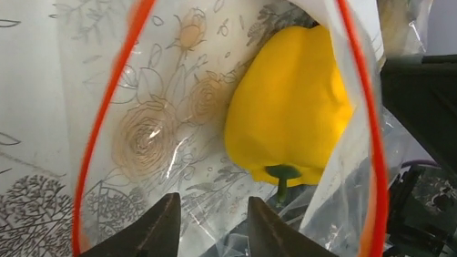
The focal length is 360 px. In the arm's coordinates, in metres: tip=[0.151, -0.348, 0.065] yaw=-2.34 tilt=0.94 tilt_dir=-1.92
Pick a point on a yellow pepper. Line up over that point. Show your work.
Yellow pepper: pixel (290, 108)
Spot straight below the gripper: (139, 166)
Offset right in the picture ≈ 0.075 m
Offset up in the picture ≈ 0.016 m
Picture right, in the arm's axes = (cos(yaw), sin(yaw)) = (cos(-2.34), sin(-2.34)) = (-0.696, -0.718)
Picture up, in the arm's axes = (-sin(yaw), cos(yaw)) = (0.718, -0.696)
Move = offset right × picture right + offset up × picture up = 0.075 × (-0.696, -0.718) + 0.016 × (0.718, -0.696) = (-0.041, -0.065) m
Target = tip + move = (0.151, -0.348) + (-0.041, -0.065) = (0.110, -0.413) m
Distance to move = √((-0.041)² + (-0.065)²) = 0.077 m
Lined up already (within 0.02 m)? 0.077 ≥ 0.02, so no
